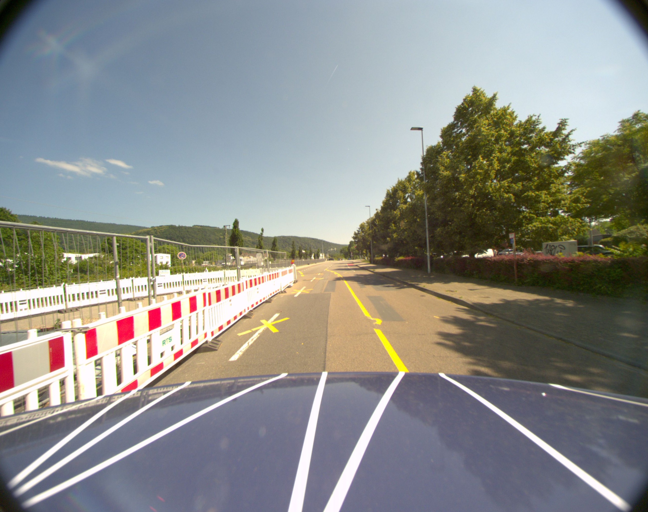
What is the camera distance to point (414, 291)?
1042 cm

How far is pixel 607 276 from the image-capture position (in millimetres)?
5913

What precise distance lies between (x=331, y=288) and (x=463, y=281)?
6.78m

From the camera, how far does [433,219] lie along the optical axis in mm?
15529

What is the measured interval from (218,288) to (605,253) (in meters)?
16.0

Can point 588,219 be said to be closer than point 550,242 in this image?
No

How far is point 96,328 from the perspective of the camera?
6.15 meters

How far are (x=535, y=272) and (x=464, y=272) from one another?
414 centimetres

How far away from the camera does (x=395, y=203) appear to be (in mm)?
27151

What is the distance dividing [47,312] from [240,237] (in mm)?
15853

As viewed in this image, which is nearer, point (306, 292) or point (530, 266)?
point (530, 266)

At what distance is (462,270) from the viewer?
12203 mm

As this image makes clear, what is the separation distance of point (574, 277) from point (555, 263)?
0.73 metres

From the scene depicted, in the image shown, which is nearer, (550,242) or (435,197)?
(550,242)

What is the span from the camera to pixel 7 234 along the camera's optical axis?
59423 mm

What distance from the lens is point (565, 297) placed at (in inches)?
274

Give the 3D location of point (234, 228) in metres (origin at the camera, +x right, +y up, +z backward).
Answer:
(-9.60, 3.15, -23.98)

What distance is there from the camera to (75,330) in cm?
624

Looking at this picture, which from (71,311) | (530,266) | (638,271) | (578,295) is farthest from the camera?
(71,311)

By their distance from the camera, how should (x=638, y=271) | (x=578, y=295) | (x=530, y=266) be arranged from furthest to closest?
(x=530, y=266), (x=578, y=295), (x=638, y=271)

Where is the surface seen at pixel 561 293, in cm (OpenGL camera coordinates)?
(746, -109, -718)

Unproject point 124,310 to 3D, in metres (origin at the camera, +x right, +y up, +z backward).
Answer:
(-8.10, -2.11, -9.18)

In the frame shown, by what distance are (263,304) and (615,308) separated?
9.63m
